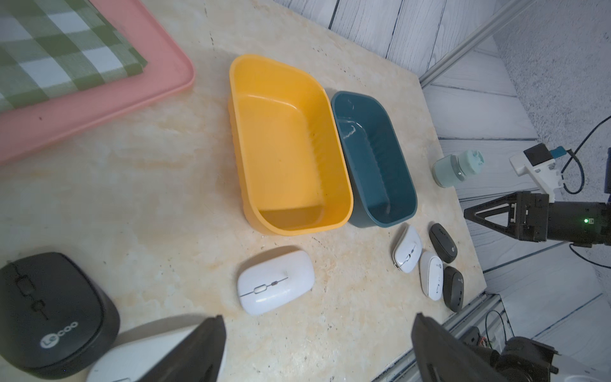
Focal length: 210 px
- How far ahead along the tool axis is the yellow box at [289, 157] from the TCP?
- 28.7 centimeters
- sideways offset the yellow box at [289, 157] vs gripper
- Left by 3.6 centimeters
